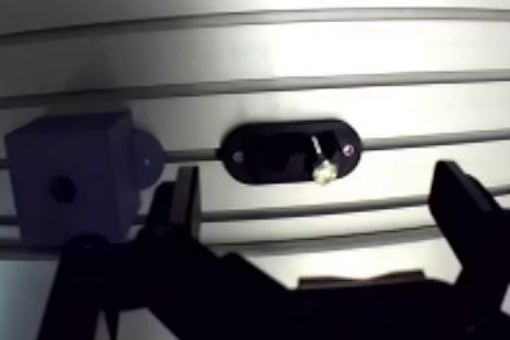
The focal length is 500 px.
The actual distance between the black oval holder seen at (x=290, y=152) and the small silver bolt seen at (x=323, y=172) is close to 4 centimeters.
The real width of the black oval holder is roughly 5 centimeters.
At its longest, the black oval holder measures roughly 11 centimeters.
